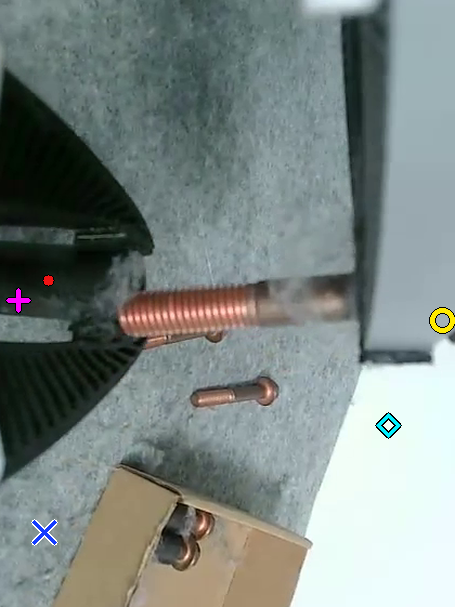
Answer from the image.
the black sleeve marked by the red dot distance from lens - 4.0 inches
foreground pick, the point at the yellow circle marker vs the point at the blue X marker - the point at the yellow circle marker
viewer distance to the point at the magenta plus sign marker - 4.2 inches
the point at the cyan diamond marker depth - 17.9 inches
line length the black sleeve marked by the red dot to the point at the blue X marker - 6.9 inches
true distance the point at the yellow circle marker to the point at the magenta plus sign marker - 3.3 inches
